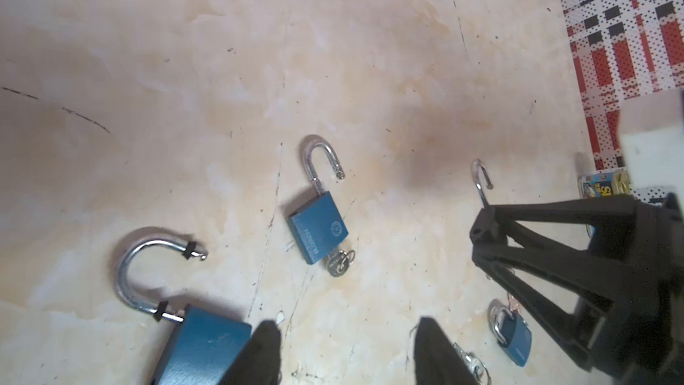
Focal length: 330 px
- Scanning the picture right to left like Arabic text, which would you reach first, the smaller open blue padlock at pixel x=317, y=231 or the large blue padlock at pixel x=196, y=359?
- The smaller open blue padlock.
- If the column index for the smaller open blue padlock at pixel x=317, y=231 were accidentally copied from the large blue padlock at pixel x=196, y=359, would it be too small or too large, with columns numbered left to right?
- Too small.
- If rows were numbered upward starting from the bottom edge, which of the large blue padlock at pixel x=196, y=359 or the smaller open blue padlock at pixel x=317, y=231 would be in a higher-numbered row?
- The smaller open blue padlock.
